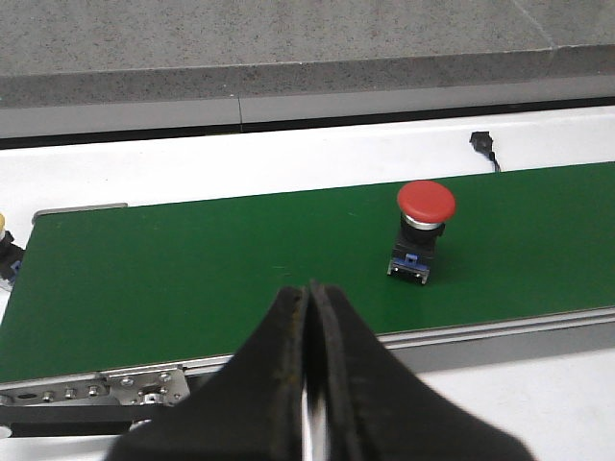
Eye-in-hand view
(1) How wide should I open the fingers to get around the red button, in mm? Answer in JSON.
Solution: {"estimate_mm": 37}
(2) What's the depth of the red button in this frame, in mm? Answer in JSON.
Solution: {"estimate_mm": 316}
